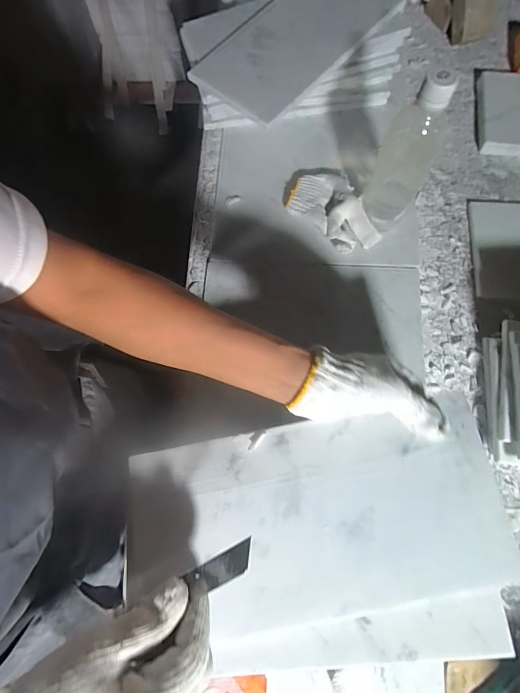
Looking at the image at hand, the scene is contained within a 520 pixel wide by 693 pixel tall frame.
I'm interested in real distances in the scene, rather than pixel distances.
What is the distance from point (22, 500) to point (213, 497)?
0.150 m

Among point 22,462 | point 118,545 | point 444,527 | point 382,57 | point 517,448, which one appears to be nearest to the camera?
point 22,462

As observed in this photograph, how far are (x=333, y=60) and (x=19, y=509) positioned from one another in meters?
0.610

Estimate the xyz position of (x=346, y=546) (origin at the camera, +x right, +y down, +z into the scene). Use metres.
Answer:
(0.070, 0.162, 0.280)

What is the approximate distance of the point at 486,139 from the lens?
551 millimetres

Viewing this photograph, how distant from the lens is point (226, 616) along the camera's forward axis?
26.8 centimetres

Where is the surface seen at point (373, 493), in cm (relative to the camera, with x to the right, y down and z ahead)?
(9.5, 12.4, 29.0)

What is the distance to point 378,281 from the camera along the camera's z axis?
498 mm

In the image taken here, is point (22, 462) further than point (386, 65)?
No

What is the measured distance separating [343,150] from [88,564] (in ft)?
2.101

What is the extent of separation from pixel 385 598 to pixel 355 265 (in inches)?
15.55

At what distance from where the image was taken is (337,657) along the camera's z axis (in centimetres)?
26.7

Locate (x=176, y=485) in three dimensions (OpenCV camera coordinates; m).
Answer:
(-0.072, 0.121, 0.301)

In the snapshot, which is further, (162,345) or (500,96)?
(500,96)

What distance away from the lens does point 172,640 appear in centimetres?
21.6

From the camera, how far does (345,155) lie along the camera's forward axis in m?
0.558

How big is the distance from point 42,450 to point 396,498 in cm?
26.5

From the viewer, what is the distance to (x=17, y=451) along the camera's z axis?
18.1 cm

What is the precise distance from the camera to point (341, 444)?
0.990 ft

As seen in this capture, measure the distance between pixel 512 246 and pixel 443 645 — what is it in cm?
49.5

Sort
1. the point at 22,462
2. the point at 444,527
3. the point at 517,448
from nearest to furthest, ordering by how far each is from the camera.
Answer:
the point at 22,462, the point at 444,527, the point at 517,448

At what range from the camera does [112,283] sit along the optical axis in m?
0.272

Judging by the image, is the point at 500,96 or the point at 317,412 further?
the point at 500,96
